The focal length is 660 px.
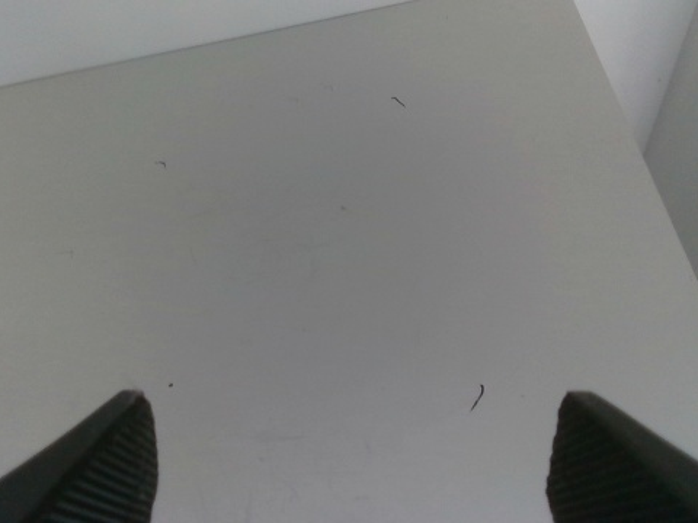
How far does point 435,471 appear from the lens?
0.396 metres

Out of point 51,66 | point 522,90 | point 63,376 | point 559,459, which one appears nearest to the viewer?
point 559,459

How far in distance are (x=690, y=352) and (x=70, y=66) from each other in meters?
0.553

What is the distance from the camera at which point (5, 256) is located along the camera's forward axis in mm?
517

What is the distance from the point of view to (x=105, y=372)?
463mm

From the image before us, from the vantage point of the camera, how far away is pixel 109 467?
0.305 ft

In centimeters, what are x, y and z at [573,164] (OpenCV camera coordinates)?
(16.7, -7.2, 49.9)

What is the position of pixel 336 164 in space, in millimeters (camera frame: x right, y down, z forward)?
(-10, -78, 531)

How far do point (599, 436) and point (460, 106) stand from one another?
472 millimetres

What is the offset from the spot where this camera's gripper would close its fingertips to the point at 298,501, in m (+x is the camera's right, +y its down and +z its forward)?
(-0.032, 0.114, 0.280)

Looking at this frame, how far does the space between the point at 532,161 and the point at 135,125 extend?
337 millimetres

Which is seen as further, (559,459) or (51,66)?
(51,66)

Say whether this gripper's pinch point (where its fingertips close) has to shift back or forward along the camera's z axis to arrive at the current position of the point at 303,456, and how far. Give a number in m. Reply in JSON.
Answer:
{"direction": "forward", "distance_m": 0.294}

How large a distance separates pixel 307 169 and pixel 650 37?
41.4cm

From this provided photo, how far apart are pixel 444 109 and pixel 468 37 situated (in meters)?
0.087

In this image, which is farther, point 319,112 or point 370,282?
point 319,112

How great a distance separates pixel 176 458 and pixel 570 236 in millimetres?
306

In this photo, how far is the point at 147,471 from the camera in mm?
110

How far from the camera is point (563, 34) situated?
0.572 metres

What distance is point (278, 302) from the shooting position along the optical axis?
0.472 metres

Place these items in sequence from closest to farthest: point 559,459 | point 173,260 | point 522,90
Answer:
point 559,459, point 173,260, point 522,90

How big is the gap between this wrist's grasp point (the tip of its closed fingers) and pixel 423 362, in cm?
32.0

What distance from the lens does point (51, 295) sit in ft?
1.630

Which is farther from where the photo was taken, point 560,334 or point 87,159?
point 87,159

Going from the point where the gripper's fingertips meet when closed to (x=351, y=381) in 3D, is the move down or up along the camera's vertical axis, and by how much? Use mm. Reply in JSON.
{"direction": "down", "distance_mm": 48}

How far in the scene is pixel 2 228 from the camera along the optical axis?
531 millimetres

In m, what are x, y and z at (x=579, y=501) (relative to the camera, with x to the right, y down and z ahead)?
(0.037, 0.039, 0.109)
